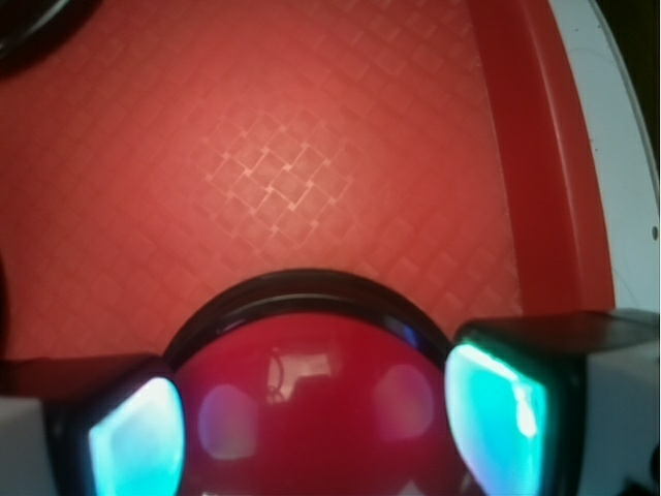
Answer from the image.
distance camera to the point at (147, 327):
0.101 m
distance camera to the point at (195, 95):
0.103 m
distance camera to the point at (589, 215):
0.083 m
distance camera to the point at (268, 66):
0.104 m
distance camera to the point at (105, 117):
0.102 m
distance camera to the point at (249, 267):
0.102 m
